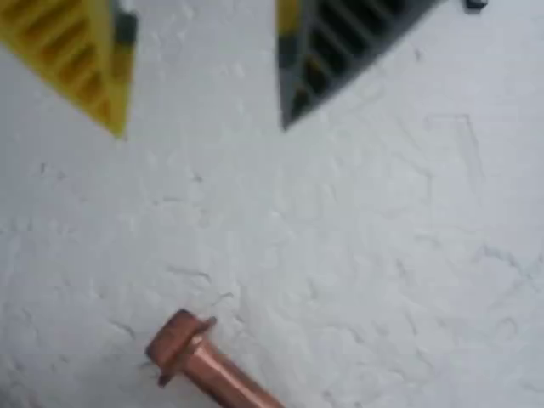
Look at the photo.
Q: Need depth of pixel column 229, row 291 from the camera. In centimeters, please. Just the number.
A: 22.4
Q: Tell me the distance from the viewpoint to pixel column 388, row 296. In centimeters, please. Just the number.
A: 21.9
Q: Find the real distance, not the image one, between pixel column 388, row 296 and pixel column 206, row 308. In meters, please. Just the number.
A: 0.105
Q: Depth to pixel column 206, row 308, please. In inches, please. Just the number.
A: 8.9
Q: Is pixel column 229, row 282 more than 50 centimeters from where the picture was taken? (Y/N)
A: N.
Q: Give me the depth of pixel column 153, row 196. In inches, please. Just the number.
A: 8.5
